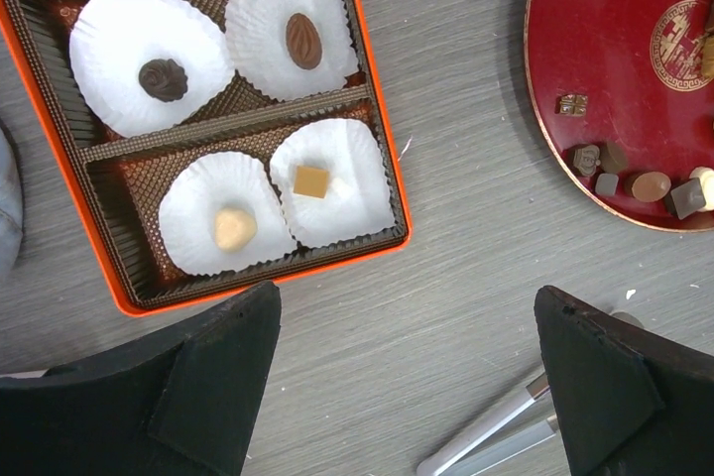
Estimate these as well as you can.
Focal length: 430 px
- Where does the tan square at x=312, y=178 sit laterally compared with the fingertips?
- Left 2.8in.
- How far forward until the jaws are level with the oval tan chocolate at x=649, y=185?
- ~6.9in.
- Advance the TCP 5in along its approach direction: would it remain short of the red dish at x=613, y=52? True or false?
- True.
- Checking: how far is the tan square at x=312, y=178 from my camera right now?
- ~12.3in.
- Is the oval tan chocolate at x=649, y=185 sitting left or right of the fingertips?
- Right.
- Check whether the red dish lies right of the TCP. True or false?
- True.
